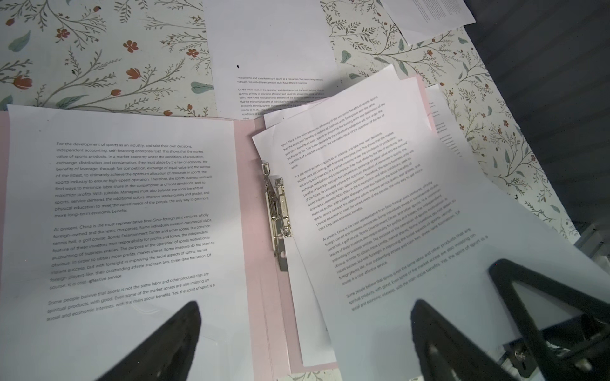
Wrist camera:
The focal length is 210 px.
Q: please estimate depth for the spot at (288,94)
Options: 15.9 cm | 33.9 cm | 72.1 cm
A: 33.9 cm
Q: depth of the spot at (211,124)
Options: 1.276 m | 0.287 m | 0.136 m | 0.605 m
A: 0.287 m
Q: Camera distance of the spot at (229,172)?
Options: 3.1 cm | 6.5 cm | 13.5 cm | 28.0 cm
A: 28.0 cm
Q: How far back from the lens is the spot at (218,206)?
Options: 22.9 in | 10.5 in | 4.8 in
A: 10.5 in
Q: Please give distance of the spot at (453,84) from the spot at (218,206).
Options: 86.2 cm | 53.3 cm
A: 53.3 cm
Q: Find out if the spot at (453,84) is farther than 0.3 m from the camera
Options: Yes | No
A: Yes
